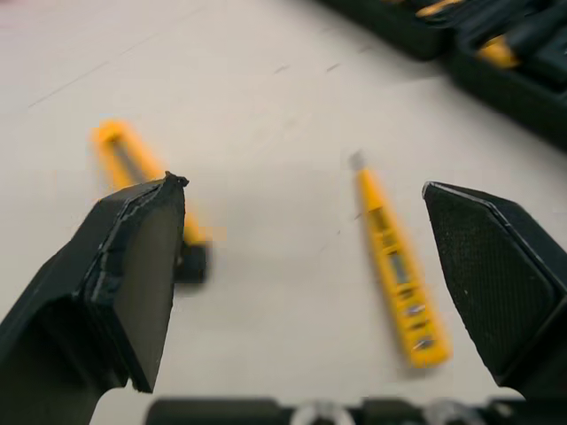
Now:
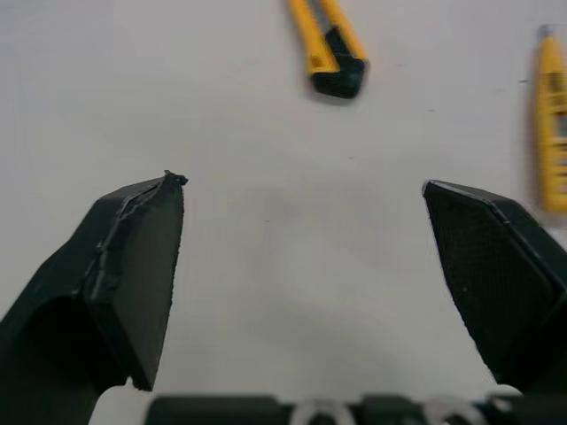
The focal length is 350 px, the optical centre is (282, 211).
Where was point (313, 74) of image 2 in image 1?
hidden
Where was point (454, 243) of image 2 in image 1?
on the gripper
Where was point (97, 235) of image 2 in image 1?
on the gripper
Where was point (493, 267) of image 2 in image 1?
on the gripper
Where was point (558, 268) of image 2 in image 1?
on the gripper
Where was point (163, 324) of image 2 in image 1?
on the gripper
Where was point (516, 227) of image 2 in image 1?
on the gripper
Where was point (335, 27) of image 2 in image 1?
hidden
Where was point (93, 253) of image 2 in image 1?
on the gripper
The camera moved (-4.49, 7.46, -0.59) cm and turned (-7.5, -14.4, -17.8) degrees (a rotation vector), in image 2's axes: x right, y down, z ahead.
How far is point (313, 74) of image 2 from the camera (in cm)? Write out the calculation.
Match in image 1: hidden, so can't triangulate
Depth by eye ≈ 21.3 cm
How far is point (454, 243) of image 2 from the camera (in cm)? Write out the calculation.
Match in image 1: it moves with the camera, so can't triangulate
Depth by eye ≈ 8.3 cm
